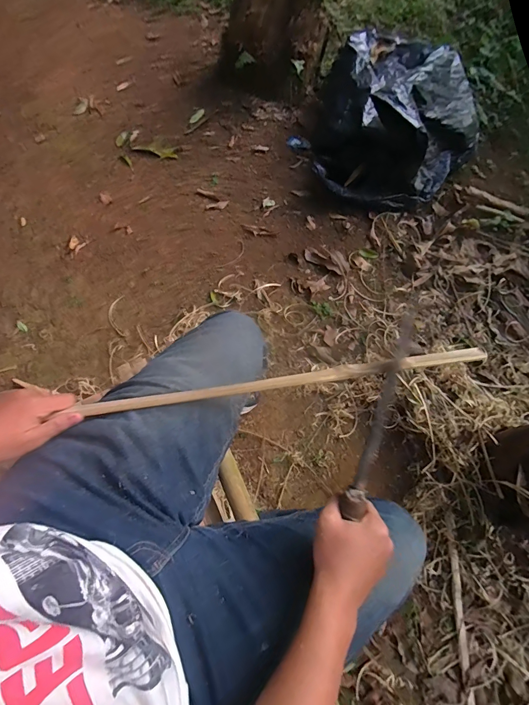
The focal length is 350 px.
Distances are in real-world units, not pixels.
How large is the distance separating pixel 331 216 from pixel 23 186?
1.269 m

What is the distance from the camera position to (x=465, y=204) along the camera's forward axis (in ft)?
4.588

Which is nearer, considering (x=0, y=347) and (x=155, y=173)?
(x=0, y=347)

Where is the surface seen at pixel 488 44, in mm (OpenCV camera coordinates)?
(1082, -1490, 1703)

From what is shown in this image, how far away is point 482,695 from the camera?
83.5 centimetres

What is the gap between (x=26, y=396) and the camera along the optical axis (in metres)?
0.414

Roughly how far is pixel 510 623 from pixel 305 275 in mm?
1147

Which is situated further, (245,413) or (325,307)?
(325,307)

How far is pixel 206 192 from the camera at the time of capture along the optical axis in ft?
4.738

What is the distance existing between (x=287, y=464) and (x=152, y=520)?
653mm

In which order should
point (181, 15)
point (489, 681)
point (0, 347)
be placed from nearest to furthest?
point (489, 681)
point (0, 347)
point (181, 15)

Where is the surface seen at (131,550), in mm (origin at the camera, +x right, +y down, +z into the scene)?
(-137, 205, 363)

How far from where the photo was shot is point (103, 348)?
1.143 meters

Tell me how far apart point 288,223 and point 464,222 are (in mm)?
685

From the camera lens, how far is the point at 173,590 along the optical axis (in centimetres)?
36.8

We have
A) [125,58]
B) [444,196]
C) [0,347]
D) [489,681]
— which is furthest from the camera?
[125,58]

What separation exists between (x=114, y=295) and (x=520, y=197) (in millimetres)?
1681

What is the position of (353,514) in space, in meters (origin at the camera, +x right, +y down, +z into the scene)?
(0.099, 0.180, 0.391)

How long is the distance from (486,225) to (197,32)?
196.1cm

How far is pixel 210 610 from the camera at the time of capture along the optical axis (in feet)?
1.261

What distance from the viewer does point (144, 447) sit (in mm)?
420

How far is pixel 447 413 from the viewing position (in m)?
0.958
